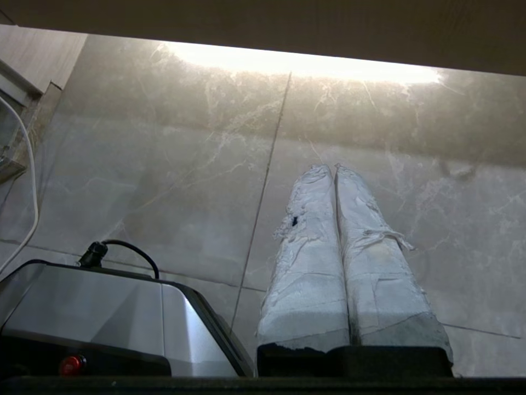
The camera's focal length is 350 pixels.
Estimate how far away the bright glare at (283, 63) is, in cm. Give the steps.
Actual span ≈ 67.3 cm
Opposite edges: (169, 53), (440, 78)
Apparent span = √((440 − 169)² + (78 − 53)²) = 272 px
Depth = focal length × actual span ÷ apparent span = 350 × 67.3 ÷ 272 = 86.6 cm
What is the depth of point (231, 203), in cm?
75.3
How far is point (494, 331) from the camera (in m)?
0.638
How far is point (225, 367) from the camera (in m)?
0.444
